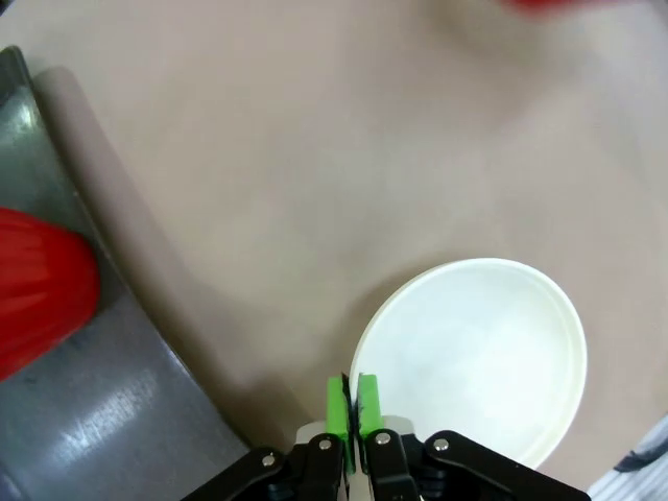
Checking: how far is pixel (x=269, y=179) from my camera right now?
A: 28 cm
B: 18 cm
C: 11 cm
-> B
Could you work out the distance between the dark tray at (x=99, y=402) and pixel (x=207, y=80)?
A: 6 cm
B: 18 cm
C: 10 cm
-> B
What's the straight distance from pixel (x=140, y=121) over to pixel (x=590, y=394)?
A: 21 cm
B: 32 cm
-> B
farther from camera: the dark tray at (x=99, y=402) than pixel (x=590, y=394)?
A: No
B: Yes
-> A
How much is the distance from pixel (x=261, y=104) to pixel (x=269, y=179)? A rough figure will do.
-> 4 cm
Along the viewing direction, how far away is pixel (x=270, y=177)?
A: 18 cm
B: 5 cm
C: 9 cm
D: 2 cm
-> A
